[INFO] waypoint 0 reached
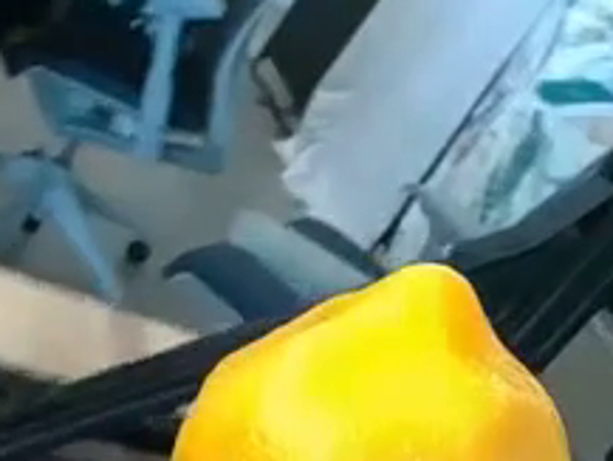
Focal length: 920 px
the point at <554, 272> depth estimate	43.5 cm.
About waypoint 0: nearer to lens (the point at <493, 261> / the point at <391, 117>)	The point at <493, 261>.
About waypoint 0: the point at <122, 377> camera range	40.8 cm.
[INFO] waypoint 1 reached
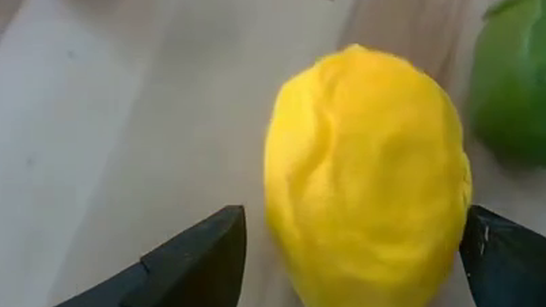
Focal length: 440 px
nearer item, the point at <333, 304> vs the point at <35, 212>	The point at <333, 304>.
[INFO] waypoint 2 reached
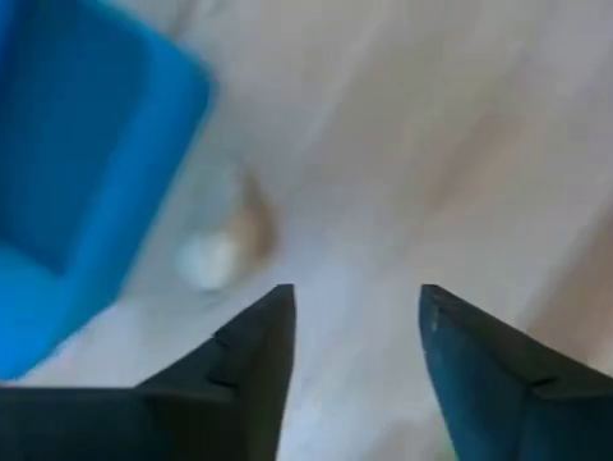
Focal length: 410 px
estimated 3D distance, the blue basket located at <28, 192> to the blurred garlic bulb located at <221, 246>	12.9 cm.
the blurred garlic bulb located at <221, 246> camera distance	23.7 cm.
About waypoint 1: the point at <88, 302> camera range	6.3 cm.
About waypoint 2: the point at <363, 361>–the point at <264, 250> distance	8.3 cm.
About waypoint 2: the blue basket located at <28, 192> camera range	26.0 cm.
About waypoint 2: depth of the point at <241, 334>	7.5 cm.
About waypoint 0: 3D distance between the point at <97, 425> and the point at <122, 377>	2.5 cm.
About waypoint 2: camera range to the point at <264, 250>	23.2 cm.
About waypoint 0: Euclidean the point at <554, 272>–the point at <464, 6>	306.8 cm.
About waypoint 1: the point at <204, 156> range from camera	13.0 cm.
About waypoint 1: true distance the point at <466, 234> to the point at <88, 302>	7.6 cm.
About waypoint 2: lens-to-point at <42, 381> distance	28.9 cm.
